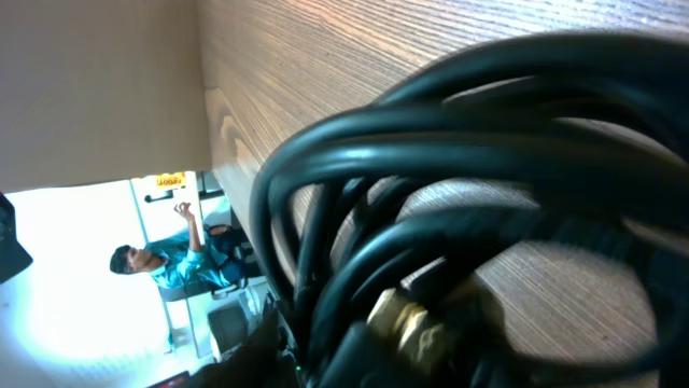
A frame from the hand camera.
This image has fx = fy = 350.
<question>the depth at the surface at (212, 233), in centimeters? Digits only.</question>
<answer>240.3</answer>
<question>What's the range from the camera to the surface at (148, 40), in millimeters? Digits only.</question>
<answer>614</answer>
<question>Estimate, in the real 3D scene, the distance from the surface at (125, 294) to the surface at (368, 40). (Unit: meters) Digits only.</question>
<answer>3.191</answer>
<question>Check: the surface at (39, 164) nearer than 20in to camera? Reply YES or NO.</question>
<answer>NO.</answer>
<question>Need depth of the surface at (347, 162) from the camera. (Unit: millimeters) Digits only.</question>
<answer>74</answer>
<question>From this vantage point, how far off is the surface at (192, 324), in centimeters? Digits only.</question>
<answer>316.0</answer>
